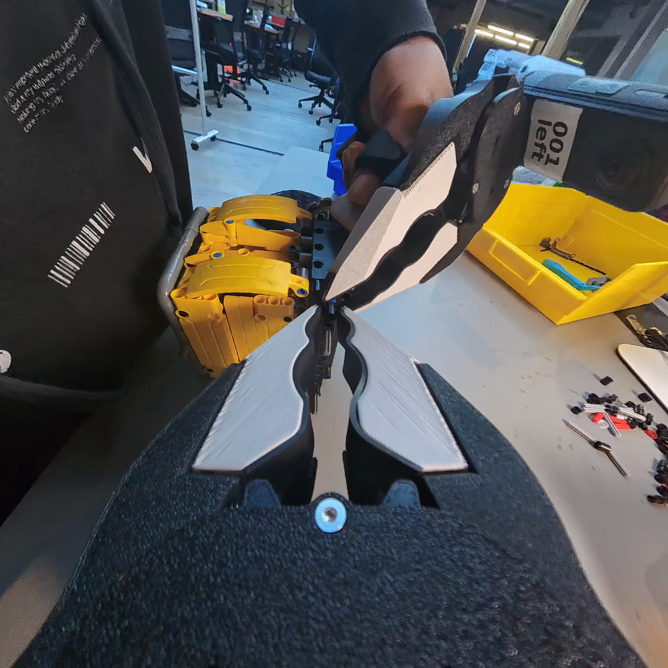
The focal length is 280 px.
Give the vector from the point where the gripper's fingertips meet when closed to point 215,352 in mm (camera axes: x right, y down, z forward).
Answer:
(-73, 26, 20)

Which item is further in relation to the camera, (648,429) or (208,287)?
(648,429)

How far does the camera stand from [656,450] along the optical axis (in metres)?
0.257

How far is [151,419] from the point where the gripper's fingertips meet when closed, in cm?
14.7

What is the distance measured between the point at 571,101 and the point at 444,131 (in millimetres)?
71

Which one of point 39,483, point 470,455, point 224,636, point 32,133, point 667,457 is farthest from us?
point 667,457

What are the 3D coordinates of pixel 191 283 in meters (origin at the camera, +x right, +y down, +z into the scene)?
(-0.075, -0.027, 0.147)

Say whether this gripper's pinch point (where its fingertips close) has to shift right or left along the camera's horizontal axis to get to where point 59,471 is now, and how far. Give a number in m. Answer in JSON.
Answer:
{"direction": "left", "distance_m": 0.156}

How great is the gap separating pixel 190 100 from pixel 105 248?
4.243 m

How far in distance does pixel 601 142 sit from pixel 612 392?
0.283 meters

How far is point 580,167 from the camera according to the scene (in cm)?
15.1

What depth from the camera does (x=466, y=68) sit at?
13.161ft

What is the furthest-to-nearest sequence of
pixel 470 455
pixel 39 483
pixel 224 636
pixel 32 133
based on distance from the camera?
pixel 39 483 > pixel 32 133 > pixel 470 455 > pixel 224 636

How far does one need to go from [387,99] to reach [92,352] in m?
0.251

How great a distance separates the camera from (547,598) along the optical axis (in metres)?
0.042

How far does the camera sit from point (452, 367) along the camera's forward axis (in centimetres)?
27.9

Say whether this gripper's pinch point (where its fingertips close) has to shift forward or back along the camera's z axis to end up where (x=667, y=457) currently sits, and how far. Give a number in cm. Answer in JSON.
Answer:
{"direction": "forward", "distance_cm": 10.2}

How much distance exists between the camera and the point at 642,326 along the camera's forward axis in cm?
41.1

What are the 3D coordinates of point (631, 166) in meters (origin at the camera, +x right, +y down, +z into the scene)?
(0.138, -0.078, 0.130)

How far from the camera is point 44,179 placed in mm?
133

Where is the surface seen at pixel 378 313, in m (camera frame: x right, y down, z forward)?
(0.050, -0.022, 0.313)

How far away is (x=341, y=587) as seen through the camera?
43 mm

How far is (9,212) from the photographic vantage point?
4.90 inches

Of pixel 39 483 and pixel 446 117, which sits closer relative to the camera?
pixel 446 117

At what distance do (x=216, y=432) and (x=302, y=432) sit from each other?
0.022 meters

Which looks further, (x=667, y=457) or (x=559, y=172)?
(x=667, y=457)

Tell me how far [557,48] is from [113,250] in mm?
6330
